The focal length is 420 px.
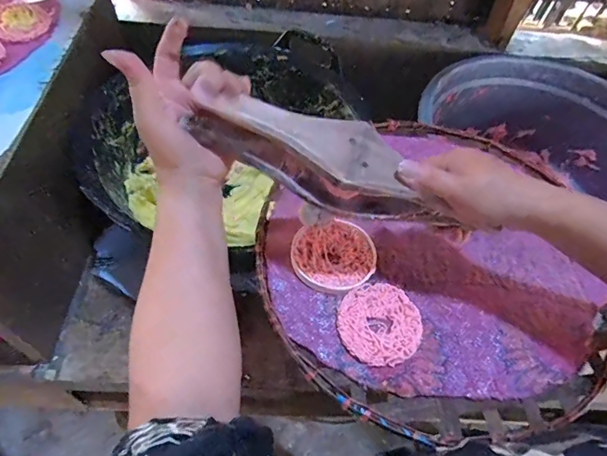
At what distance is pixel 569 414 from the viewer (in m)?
0.366

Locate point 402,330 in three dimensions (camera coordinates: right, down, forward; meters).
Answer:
(0.093, 0.096, 0.397)

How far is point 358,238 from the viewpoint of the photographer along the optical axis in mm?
450

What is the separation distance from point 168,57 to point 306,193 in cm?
15.9

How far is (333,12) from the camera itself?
92.6 cm

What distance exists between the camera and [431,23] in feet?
3.038

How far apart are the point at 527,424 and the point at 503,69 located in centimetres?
65.2

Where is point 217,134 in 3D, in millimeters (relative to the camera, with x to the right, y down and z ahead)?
(-70, -75, 343)

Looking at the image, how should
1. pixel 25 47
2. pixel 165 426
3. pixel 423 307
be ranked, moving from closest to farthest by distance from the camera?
pixel 165 426 < pixel 423 307 < pixel 25 47

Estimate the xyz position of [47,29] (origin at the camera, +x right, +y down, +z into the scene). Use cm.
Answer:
(-34.7, -26.8, 57.4)

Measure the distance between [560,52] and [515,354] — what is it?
2.717 ft

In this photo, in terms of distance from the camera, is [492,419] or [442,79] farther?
[442,79]

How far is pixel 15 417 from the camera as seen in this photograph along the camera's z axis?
3.795 feet

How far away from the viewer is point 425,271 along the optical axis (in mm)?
450

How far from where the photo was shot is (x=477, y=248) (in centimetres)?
46.5

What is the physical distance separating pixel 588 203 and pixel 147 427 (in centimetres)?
34.5

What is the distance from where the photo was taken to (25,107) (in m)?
0.493

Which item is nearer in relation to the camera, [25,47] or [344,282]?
[344,282]

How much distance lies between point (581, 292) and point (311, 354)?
29.0 centimetres

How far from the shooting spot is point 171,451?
0.236 m

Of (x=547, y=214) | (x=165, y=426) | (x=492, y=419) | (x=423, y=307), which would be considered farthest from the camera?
(x=423, y=307)

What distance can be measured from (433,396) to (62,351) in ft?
1.549
